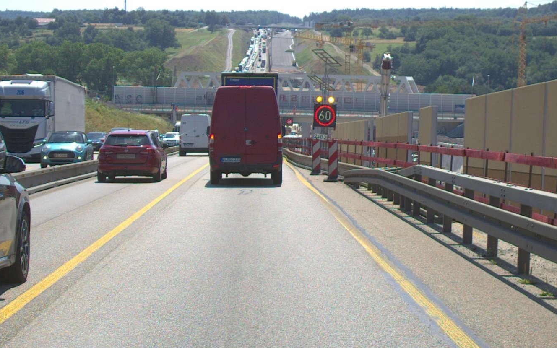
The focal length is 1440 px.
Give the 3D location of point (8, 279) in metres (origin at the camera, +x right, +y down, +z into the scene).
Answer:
(-2.45, 0.95, 13.07)

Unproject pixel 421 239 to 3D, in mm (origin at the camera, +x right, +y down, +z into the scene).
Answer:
(1976, 895, 19914)

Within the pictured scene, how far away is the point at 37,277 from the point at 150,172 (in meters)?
25.8

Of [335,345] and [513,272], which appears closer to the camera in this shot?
[335,345]

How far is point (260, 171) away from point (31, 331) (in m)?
28.2

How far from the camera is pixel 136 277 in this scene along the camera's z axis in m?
14.5

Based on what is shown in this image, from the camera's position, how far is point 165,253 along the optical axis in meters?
17.3

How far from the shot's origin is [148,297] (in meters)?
12.8

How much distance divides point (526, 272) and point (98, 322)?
19.6 feet

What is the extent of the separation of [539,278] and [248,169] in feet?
74.8

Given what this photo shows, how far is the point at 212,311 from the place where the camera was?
11.8 m

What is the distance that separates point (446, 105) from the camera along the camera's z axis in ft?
209

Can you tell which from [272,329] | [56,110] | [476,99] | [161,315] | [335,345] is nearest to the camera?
[335,345]

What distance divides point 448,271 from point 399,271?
52cm

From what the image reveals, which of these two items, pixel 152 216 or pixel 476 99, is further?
pixel 476 99

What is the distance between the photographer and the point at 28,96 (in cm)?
6554

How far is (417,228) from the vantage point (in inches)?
853

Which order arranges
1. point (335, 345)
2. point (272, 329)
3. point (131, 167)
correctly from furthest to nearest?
point (131, 167) > point (272, 329) > point (335, 345)

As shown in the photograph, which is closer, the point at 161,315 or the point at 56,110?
the point at 161,315

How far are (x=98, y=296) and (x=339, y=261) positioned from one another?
170 inches

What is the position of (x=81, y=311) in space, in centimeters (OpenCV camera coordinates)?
(-161, 112, 1179)

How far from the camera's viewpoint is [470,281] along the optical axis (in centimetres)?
1447

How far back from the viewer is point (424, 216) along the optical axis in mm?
24985
